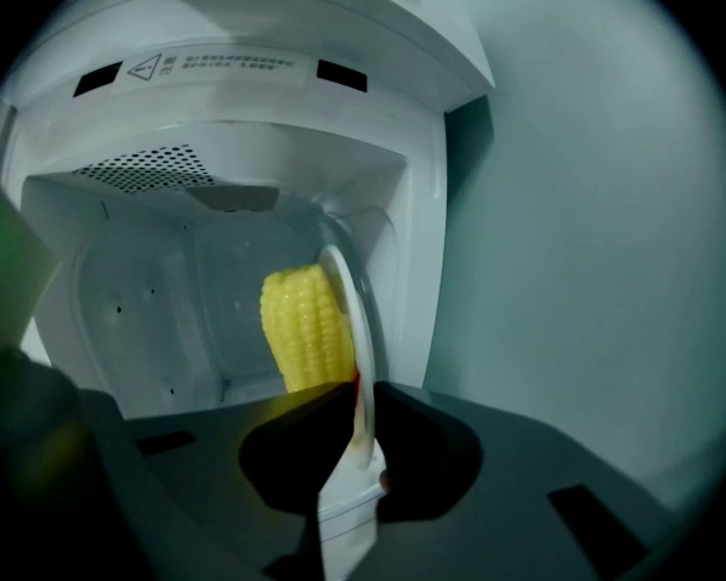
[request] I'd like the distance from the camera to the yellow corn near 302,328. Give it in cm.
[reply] about 10.1 cm
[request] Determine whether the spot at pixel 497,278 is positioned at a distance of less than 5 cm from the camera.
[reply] no
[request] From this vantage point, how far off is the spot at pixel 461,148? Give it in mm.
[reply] about 83 mm
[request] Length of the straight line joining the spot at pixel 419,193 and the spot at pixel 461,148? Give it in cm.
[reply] about 4.6 cm
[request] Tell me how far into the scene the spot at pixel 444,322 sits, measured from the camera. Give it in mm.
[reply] about 110 mm
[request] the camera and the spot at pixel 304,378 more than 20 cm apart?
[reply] no
